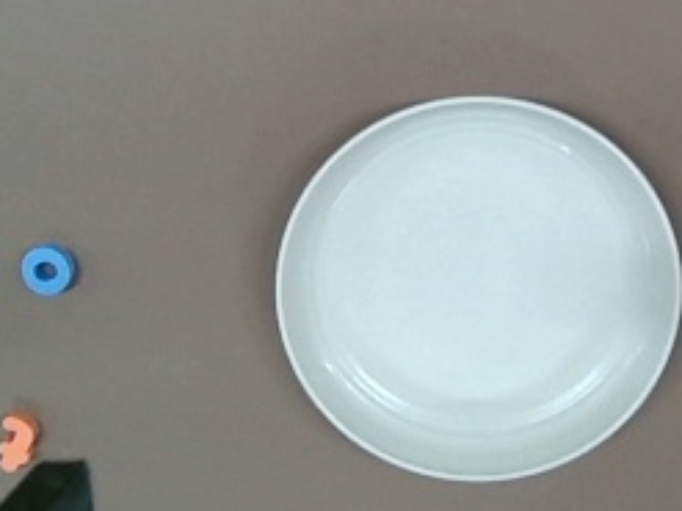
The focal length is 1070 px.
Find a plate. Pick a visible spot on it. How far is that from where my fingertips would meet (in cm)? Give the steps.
Where the fingertips would meet: pixel (416, 492), depth ≈ 16.4 cm
Plate: pixel (476, 263), depth ≈ 54.0 cm
Forward = object depth - fingertip depth = 54.0 - 16.4 = 37.6 cm
Right of the fingertips ≈ 0.5 cm
Down from the fingertips ≈ 2.1 cm
Distance = √(forward² + right² + down²) = √(37.6² + 0.5² + 2.1²) = 37.7 cm
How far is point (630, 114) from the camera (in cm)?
53.1
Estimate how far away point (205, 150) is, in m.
0.535
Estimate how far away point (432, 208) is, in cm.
53.5
